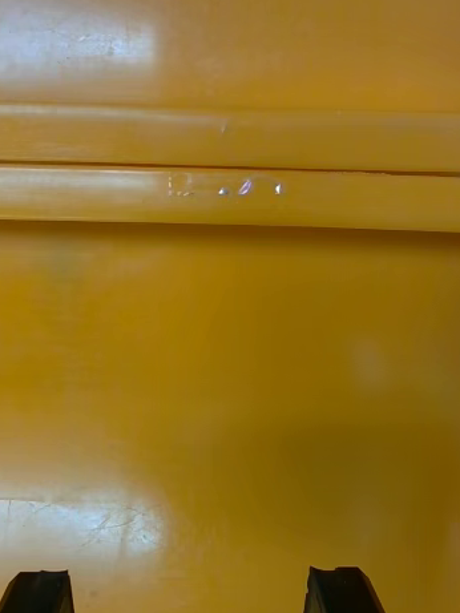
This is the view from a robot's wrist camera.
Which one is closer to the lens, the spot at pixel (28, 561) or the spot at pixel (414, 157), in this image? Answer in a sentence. It looks like the spot at pixel (414, 157) is nearer.
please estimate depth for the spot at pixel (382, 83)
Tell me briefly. Close to 20.5 centimetres.
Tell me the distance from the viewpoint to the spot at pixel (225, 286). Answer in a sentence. The spot at pixel (225, 286) sits about 21.9 centimetres away.
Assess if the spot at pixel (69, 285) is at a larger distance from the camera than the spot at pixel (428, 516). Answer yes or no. No.
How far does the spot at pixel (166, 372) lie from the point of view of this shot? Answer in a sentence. It's about 22.7 centimetres away.
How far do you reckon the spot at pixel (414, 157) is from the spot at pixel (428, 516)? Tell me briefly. About 18.5 centimetres, straight-line.
